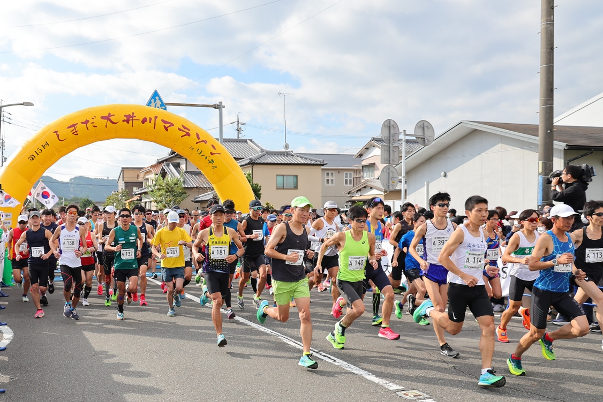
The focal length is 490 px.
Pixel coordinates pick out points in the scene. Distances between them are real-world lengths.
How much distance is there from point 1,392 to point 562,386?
5.87 meters

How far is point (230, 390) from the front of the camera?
5.09m

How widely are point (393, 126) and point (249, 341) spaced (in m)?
9.59

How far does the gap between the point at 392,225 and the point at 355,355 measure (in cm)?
668

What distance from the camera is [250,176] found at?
4062 centimetres

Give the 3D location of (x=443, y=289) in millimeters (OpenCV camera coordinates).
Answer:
(2040, 1268, 7059)

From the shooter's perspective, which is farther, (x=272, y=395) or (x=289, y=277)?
(x=289, y=277)

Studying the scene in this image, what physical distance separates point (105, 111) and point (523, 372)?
14487 mm

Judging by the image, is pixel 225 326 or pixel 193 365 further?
pixel 225 326

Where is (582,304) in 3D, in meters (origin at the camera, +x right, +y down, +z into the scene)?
(4.41, 1.63, 7.71)

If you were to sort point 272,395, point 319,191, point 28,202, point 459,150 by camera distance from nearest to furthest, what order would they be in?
1. point 272,395
2. point 459,150
3. point 319,191
4. point 28,202

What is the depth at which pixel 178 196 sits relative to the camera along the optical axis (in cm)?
3904

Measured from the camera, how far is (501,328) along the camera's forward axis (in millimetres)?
7099

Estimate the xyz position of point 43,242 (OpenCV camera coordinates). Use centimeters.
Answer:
(-526, 84, 999)

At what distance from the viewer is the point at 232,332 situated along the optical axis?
7824 mm

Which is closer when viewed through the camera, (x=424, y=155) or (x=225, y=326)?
(x=225, y=326)

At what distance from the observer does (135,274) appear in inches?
374

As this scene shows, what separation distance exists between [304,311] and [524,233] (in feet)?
11.9

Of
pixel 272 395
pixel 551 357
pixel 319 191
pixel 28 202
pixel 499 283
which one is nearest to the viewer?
pixel 272 395

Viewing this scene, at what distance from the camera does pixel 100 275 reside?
1227 centimetres

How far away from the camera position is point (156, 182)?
4076cm

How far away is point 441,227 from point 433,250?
0.41m

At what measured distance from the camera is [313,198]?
44.0 metres
